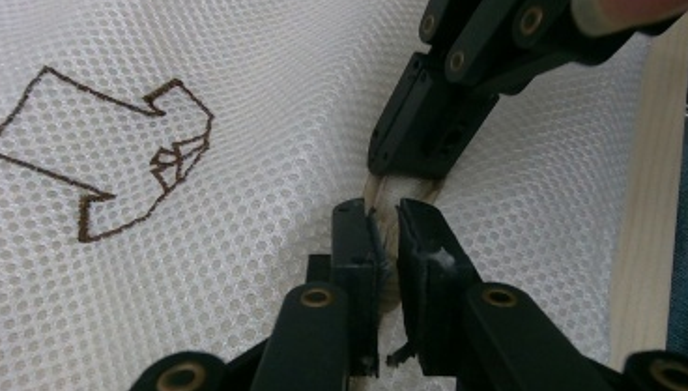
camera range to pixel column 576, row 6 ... 0.073m.
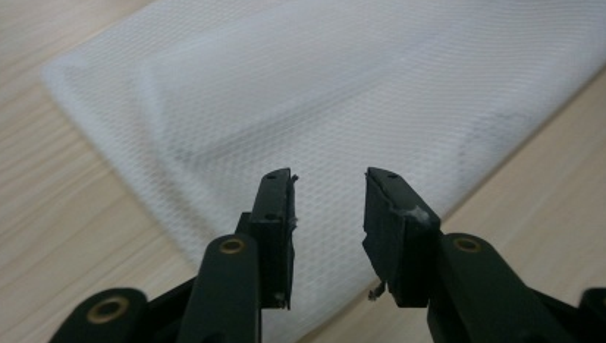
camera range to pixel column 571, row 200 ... 0.173m.
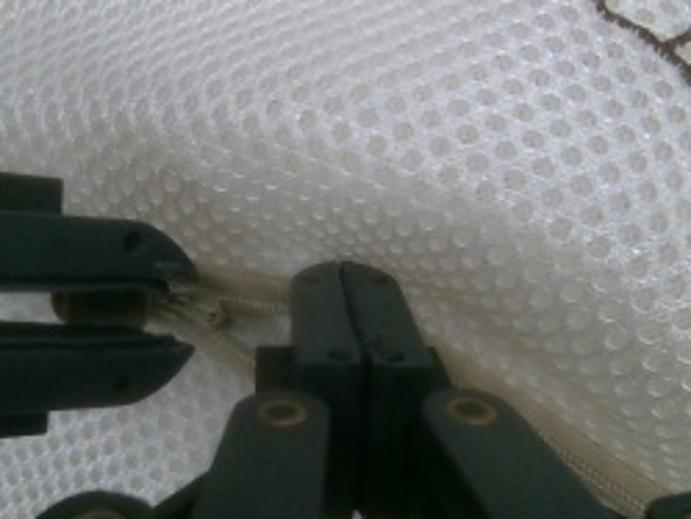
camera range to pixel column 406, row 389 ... 0.067m.
